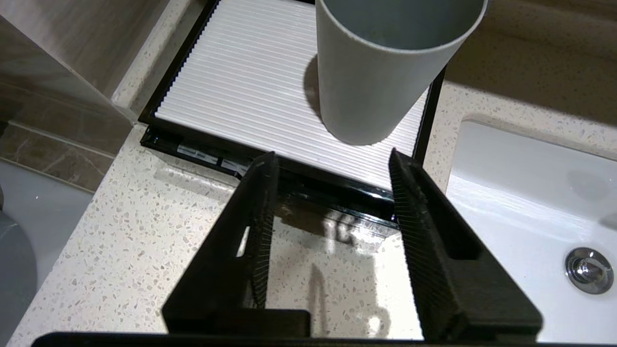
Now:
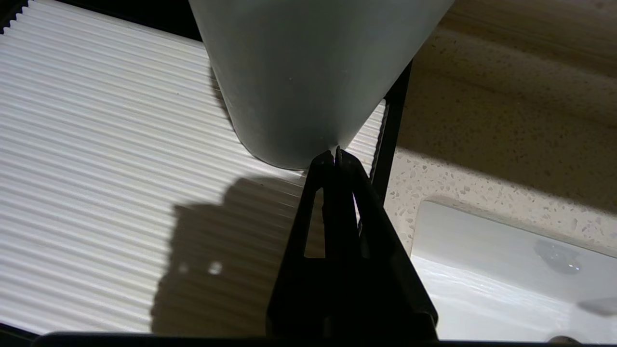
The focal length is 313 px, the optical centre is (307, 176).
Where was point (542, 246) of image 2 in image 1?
[557, 154]
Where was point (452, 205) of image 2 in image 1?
[487, 121]
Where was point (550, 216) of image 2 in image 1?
[563, 128]
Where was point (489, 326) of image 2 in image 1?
[519, 234]
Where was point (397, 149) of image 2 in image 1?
[447, 82]
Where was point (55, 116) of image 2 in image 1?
[253, 50]
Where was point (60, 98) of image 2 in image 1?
[253, 40]
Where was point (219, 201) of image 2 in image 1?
hidden
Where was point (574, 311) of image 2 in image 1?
[596, 227]
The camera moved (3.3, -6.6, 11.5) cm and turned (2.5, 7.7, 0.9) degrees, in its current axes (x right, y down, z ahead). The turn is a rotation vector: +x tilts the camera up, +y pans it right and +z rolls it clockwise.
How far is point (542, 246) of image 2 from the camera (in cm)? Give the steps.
In image 1: (557, 154)
Lens distortion: small
With the camera's turn undone = (557, 154) rotated by (-2.5, -7.7, -0.9) degrees = (494, 166)
Shift in y = 166 − 246 = -80 px
Pixels from centre = 166 − 176 = -10 px
Depth = (focal length × move down − pixels from centre × move ahead) / shift = (313 × (-6.6) − (-10) × 11.5) / (-80) = (-2065.8 − (-115)) / (-80) = -1950.8 / (-80) = 24.4 cm
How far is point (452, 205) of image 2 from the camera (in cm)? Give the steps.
In image 1: (487, 121)
Lens distortion: small
With the camera's turn undone = (487, 121) rotated by (-2.5, -7.7, -0.9) degrees = (433, 136)
Shift in y = 136 − 205 = -69 px
Pixels from centre = 136 − 176 = -40 px
Depth = (focal length × move down − pixels from centre × move ahead) / shift = (313 × (-6.6) − (-40) × 11.5) / (-69) = (-2065.8 − (-460)) / (-69) = -1605.8 / (-69) = 23.3 cm
